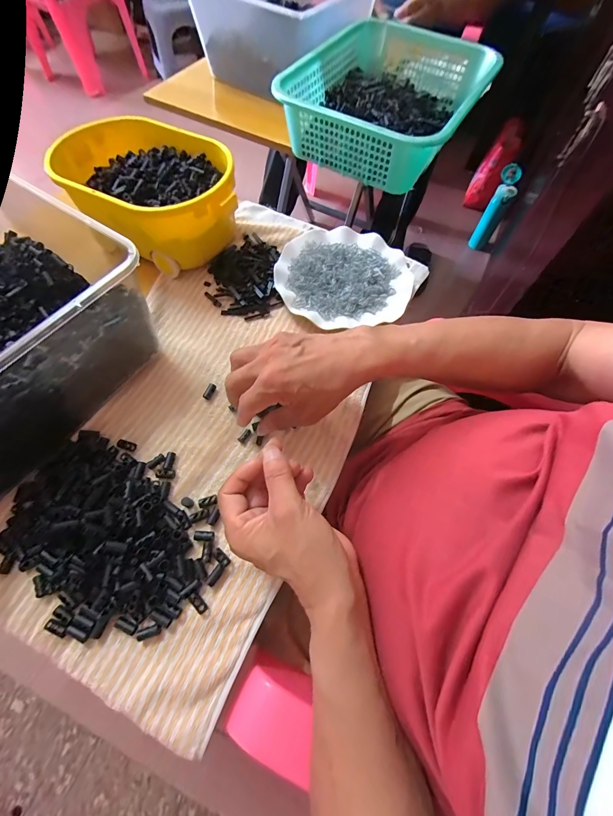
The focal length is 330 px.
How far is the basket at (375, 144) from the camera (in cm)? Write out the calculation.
Opposite edges: (277, 75), (446, 143)
Real size ≈ 33.5 cm
Size in the image = √((446 − 277)² + (143 − 75)²) = 182 px
Distance from the camera = focal length × real size / size in the image = 330 × 33.5 / 182 = 60.7 cm
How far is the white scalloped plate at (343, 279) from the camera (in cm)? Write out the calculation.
Opposite edges: (273, 278), (414, 278)
Real size ≈ 19.4 cm
Size in the image = 414 − 273 = 141 px
Distance from the camera = focal length × real size / size in the image = 330 × 19.4 / 141 = 45.4 cm
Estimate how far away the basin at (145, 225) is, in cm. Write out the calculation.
Opposite edges: (44, 169), (234, 169)
Real size ≈ 25.9 cm
Size in the image = 234 − 44 = 190 px
Distance from the camera = focal length × real size / size in the image = 330 × 25.9 / 190 = 45.0 cm
